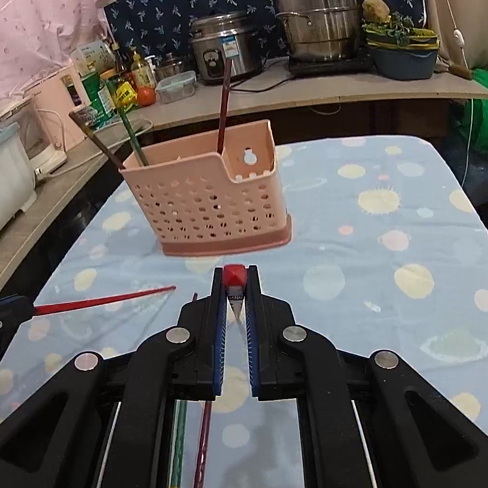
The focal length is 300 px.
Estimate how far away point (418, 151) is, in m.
0.469
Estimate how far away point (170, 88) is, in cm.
96.2
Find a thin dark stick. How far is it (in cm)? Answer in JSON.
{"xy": [225, 85], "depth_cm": 32.2}
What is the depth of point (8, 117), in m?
0.581
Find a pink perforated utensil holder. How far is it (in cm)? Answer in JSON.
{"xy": [206, 203], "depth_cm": 34.8}
